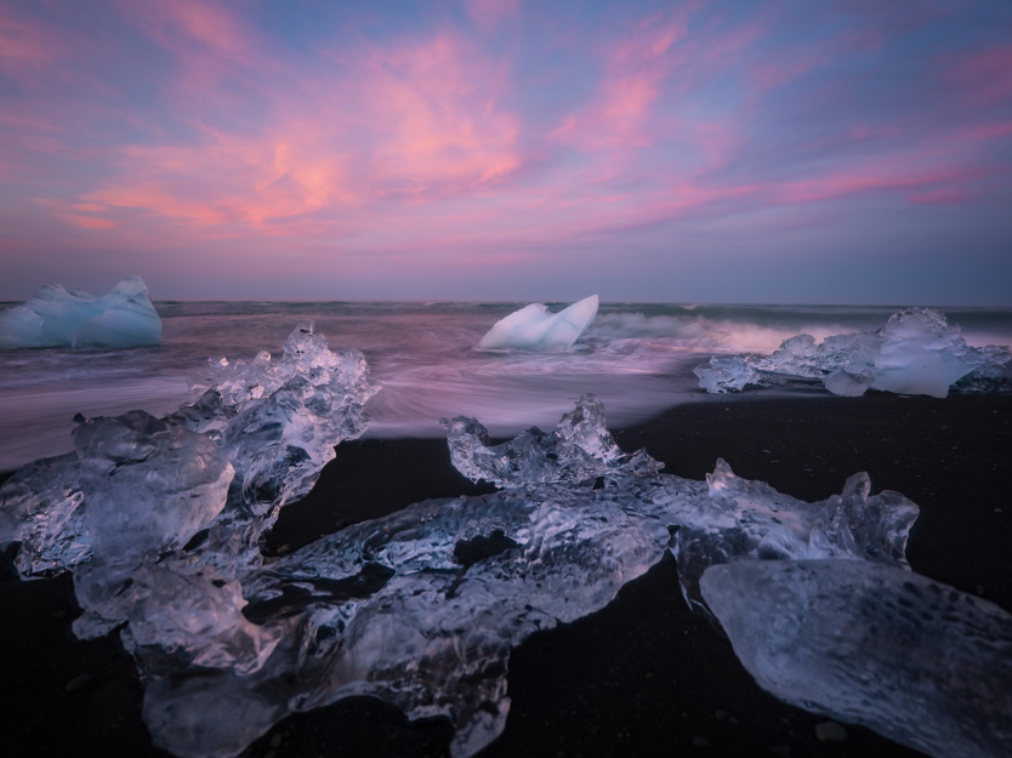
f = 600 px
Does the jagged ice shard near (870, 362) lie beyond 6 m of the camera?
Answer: no
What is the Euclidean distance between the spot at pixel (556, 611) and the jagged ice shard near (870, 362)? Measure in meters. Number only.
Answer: 3.9
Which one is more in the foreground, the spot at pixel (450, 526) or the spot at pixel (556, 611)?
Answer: spot at pixel (556, 611)
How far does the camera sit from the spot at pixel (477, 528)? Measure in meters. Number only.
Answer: 2.2
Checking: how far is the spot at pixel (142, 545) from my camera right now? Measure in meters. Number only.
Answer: 2.0
